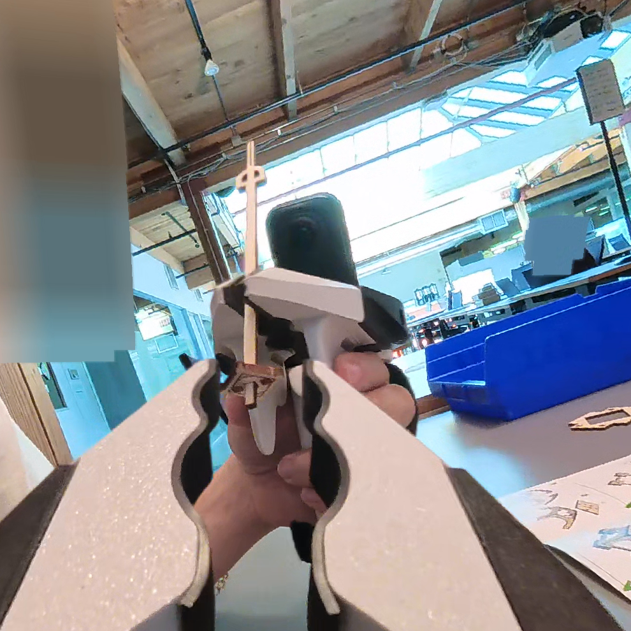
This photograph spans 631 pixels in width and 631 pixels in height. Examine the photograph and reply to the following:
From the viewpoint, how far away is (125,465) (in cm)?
8.6

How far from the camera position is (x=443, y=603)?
6.6 centimetres

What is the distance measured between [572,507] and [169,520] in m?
0.334

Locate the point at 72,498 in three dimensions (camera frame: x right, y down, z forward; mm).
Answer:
(-41, 31, 77)

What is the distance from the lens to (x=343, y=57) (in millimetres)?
5410

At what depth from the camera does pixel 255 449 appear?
0.257 m

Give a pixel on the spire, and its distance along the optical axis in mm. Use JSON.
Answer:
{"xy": [250, 221], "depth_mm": 186}

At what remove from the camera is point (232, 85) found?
5.084 meters

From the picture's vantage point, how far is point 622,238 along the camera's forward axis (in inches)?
214.10

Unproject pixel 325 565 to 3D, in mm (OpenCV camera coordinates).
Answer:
(1, 37, 70)

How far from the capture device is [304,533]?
0.888ft

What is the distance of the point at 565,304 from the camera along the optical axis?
2.755 ft
